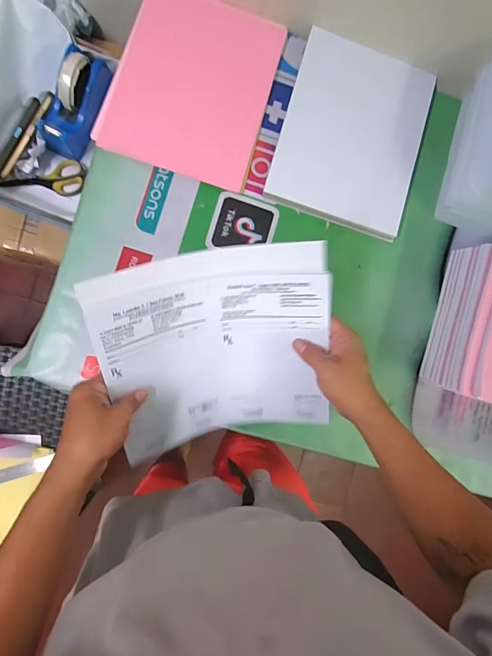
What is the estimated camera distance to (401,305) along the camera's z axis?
593 mm

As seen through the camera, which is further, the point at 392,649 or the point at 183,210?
the point at 183,210

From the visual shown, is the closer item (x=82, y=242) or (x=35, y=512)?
(x=35, y=512)

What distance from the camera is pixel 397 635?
0.226 meters

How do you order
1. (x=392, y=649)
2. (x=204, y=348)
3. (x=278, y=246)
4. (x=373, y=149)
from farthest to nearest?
(x=373, y=149), (x=204, y=348), (x=278, y=246), (x=392, y=649)

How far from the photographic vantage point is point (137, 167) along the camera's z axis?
0.538 meters

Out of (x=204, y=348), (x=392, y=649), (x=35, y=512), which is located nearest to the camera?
(x=392, y=649)

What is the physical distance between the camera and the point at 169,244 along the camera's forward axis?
546 millimetres

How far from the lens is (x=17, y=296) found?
1.154 m

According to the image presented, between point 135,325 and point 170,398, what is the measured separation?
0.114 meters

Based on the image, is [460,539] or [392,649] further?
[460,539]

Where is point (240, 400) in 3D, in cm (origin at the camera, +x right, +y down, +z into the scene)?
(-0.7, 9.9, 50.5)

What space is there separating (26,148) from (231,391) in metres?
0.513

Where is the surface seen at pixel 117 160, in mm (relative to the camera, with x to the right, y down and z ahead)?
(-183, -239, 531)

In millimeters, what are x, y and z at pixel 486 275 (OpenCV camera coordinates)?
(332, -73, 513)

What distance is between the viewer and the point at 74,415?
376mm

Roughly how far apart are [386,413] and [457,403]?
27.2 cm

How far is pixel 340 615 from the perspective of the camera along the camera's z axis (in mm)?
233

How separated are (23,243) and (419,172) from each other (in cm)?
69.4

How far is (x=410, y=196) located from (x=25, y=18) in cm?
66.7

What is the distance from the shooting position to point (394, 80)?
554mm

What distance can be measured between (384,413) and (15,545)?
1.196 ft

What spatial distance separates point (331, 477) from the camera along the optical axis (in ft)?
4.374
